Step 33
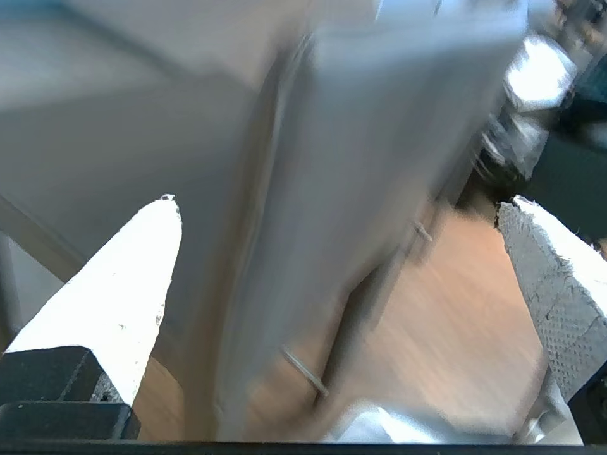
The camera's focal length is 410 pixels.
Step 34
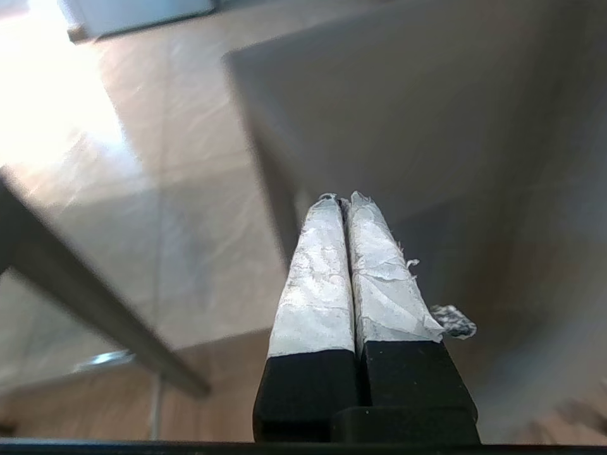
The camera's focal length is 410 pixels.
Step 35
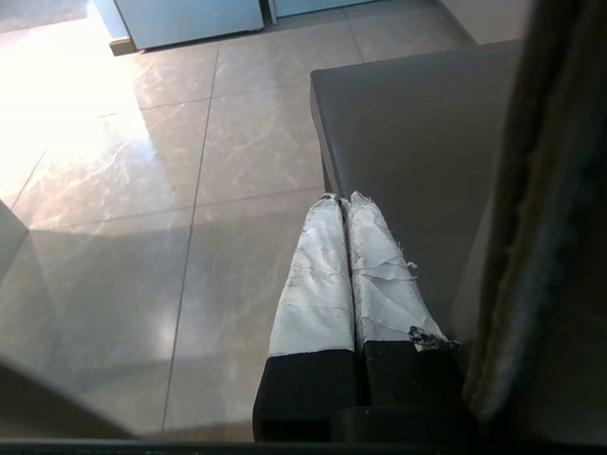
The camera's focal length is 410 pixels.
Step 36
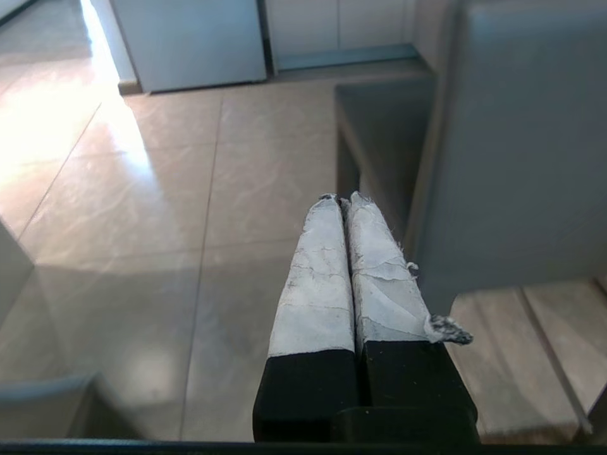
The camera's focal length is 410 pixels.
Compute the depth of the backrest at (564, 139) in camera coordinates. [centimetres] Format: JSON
{"estimate_cm": 29.5}
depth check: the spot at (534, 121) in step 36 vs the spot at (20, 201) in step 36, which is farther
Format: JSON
{"estimate": "spot at (20, 201) in step 36"}
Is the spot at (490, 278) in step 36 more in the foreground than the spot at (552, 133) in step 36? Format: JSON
{"estimate": false}
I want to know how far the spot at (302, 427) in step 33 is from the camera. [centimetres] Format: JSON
{"estimate_cm": 88.1}
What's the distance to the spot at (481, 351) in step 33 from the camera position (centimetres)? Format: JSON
{"estimate_cm": 119.2}
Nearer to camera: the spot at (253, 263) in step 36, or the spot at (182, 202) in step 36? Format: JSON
{"estimate": "spot at (253, 263) in step 36"}
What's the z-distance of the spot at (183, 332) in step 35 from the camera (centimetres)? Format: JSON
{"estimate_cm": 94.0}
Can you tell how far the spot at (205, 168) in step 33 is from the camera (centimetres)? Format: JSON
{"estimate_cm": 46.5}
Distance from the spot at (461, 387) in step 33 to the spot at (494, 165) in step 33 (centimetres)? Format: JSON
{"estimate_cm": 88.5}
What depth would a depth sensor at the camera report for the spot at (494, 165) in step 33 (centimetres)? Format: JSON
{"estimate_cm": 156.8}
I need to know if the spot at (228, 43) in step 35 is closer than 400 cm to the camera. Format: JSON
{"estimate": true}
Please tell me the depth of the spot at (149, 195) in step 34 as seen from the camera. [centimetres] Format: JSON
{"estimate_cm": 123.3}
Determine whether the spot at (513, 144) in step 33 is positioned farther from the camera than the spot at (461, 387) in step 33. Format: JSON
{"estimate": true}
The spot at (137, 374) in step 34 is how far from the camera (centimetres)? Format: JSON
{"estimate_cm": 85.7}
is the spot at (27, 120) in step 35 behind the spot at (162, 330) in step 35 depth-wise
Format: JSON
{"estimate": true}
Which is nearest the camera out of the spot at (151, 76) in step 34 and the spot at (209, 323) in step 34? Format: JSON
{"estimate": "spot at (209, 323) in step 34"}
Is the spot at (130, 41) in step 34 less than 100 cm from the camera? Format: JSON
{"estimate": false}
